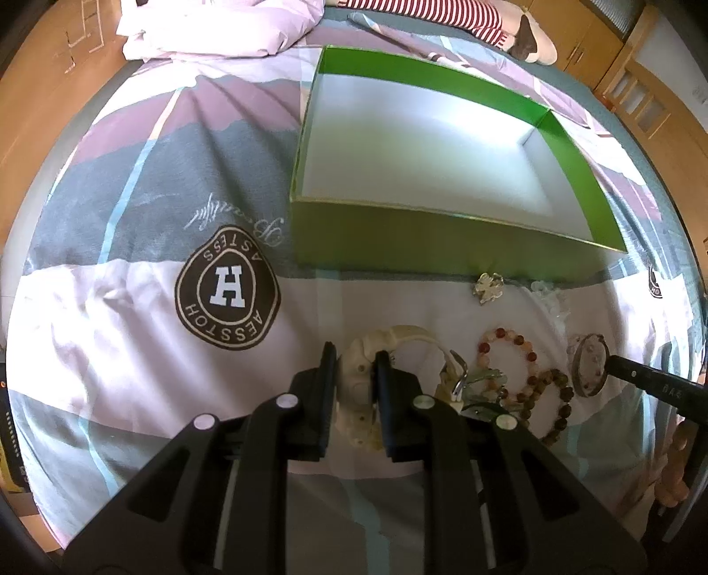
- Can you tell how far the bed seen at column 133, row 344 is from the camera? Round it.
- 14cm
- depth of the surface at column 165, row 303
Round it.
- 15cm
- Tell me how far into the scene the small silver clover charm seen at column 487, row 288 sits, measured from the camera. Round it.
- 18cm
- What is the distance between the camera and the surface at column 558, row 148? Round it.
- 22cm
